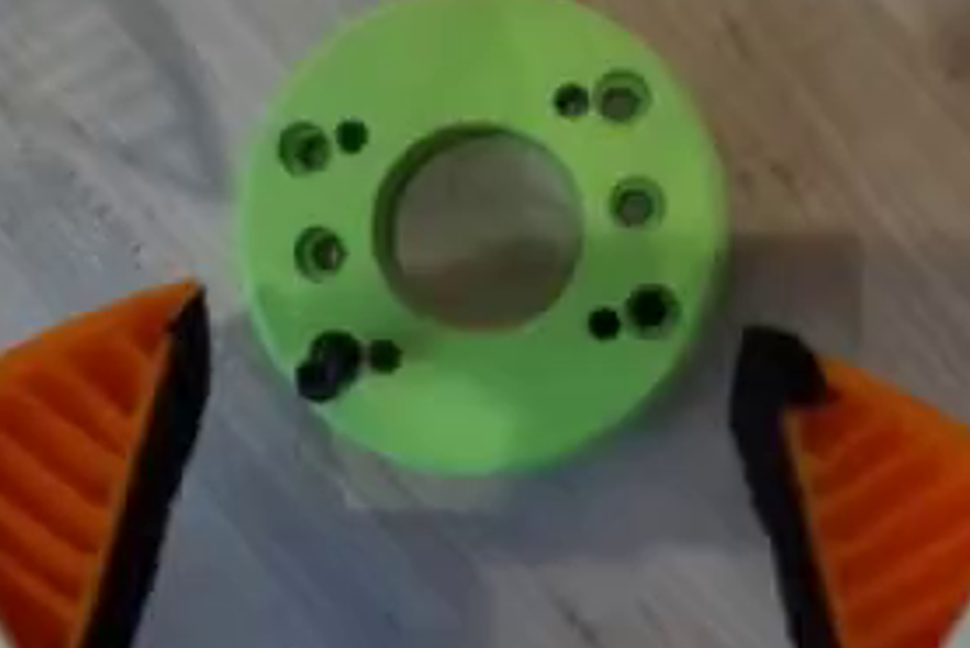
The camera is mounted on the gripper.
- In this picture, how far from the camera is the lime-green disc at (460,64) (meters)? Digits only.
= 0.226
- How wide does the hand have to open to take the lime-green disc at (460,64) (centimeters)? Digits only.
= 8.3
